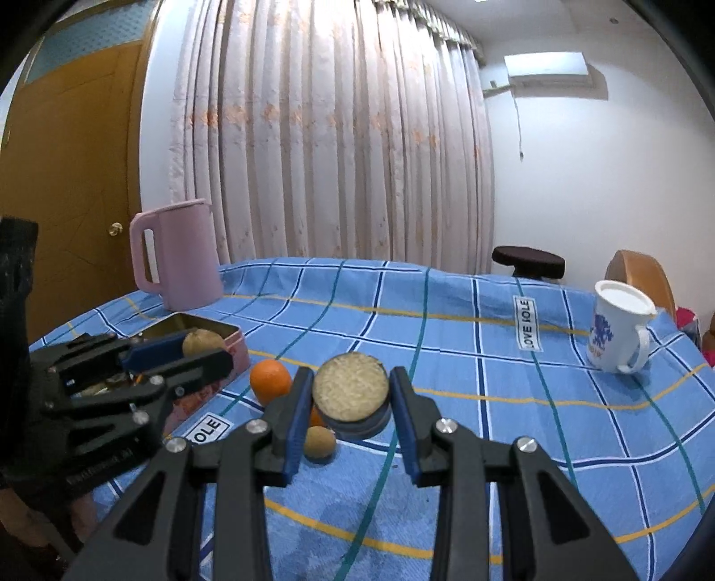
### Please tell me the depth of the point at (487,135) as seen from the camera.
Maybe 1.9 m.

### Please tell me the depth of the halved fruit at (351,393) as seen from the camera.
Maybe 0.1 m.

### Please tell me the depth of the point at (516,265) as seen from the camera.
Maybe 1.7 m.

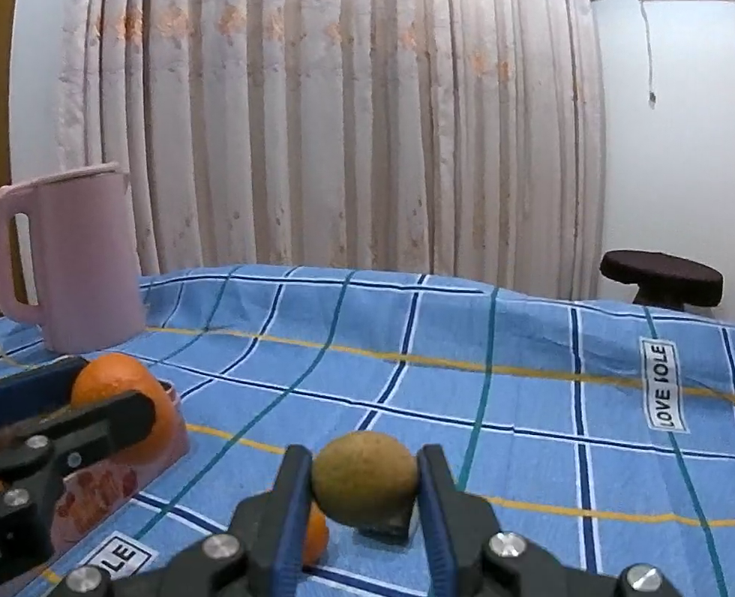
### Please tell me the depth of the greenish fruit at (367,480) as seen from the camera.
Maybe 0.1 m.

### Please tell me the depth of the point at (572,404) as seen from the camera.
Maybe 0.3 m.

### Please tell me the depth of the point at (28,89) as seen from the camera.
Maybe 0.8 m.

